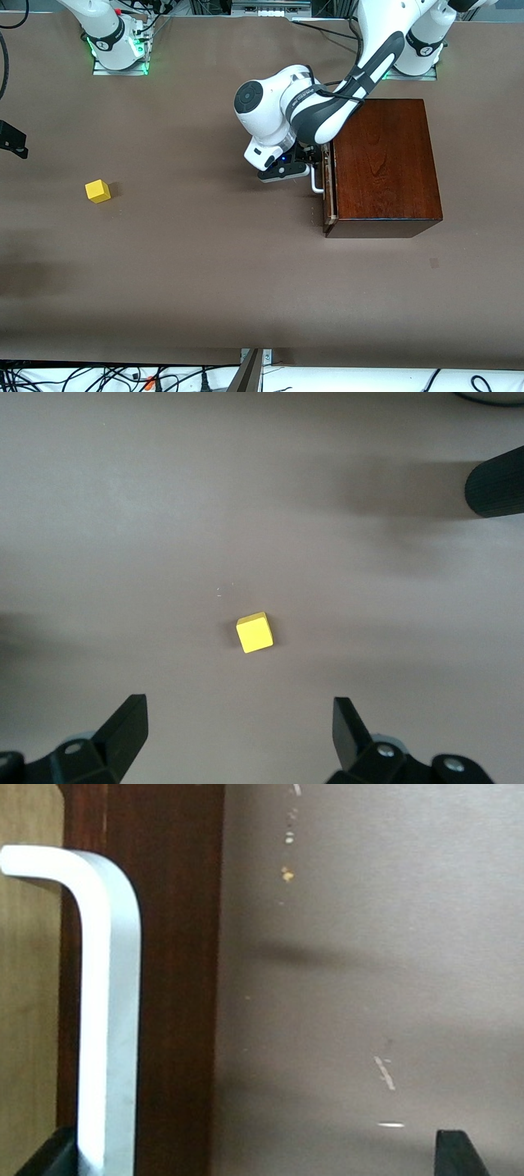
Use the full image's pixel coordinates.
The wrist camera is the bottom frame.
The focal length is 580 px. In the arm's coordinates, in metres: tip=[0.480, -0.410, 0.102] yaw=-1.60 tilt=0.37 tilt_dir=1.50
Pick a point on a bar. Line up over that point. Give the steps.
Bar: pixel (111, 1037)
Where the gripper would land: (367, 1041)
Error right in the picture ≈ -0.020 m
Error up in the picture ≈ 0.038 m
Picture right, in the arm's axes = (cos(yaw), sin(yaw)) = (cos(-1.60), sin(-1.60)) = (-0.029, -1.000)
Picture up, in the arm's axes = (-sin(yaw), cos(yaw)) = (1.000, -0.029)
Move = error right · picture right + error up · picture up = -0.020 · (-0.029, -1.000) + 0.038 · (1.000, -0.029) = (0.039, 0.019) m
New position = tip + move = (0.480, -0.410) + (0.039, 0.019) = (0.519, -0.391) m
Distance to move = √(0.039² + 0.019²) = 0.043 m
Lined up to begin with (within 0.02 m)? 0.043 ≥ 0.02, so no
